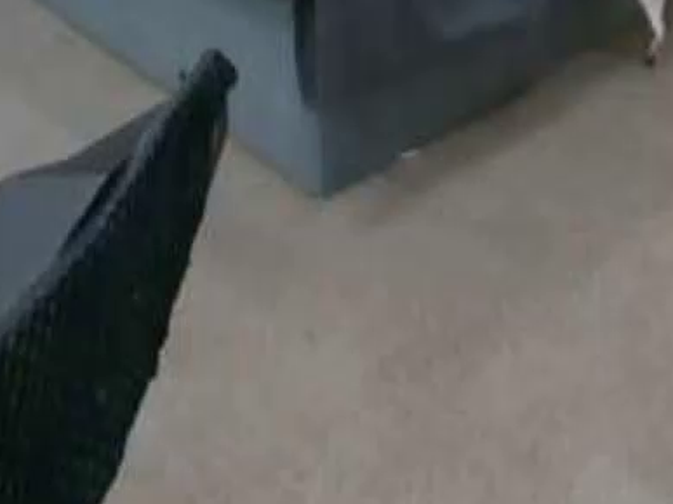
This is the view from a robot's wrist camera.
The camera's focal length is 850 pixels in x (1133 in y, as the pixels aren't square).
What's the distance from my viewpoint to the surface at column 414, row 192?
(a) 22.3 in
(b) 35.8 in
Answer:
(b) 35.8 in
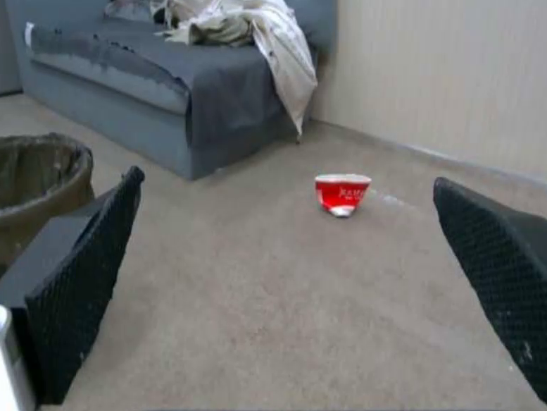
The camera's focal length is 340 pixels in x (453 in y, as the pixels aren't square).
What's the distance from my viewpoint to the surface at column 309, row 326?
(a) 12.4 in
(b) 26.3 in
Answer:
(b) 26.3 in
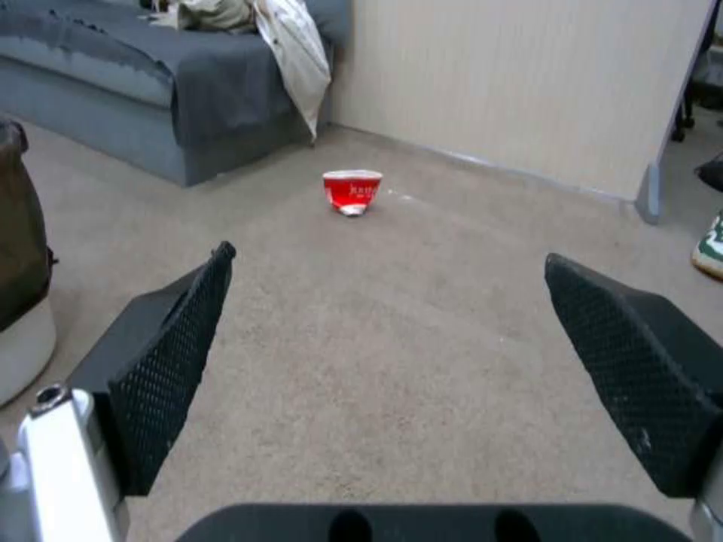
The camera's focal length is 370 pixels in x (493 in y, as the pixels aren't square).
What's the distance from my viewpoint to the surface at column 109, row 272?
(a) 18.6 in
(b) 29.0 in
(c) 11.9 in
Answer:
(b) 29.0 in
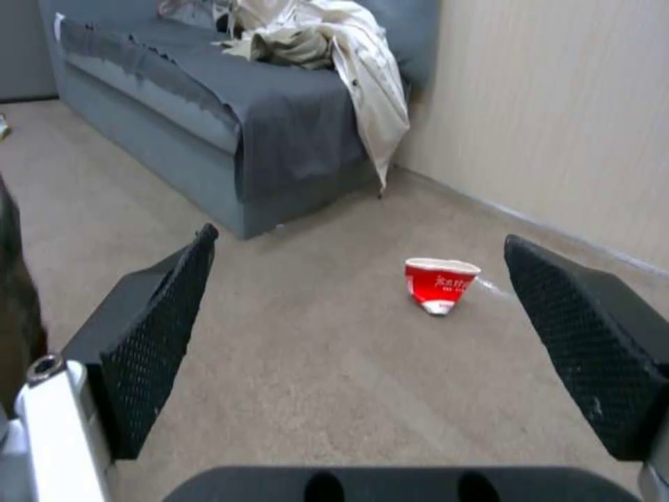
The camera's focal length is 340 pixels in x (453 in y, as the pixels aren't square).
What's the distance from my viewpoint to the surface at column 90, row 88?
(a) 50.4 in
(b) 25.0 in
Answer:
(a) 50.4 in
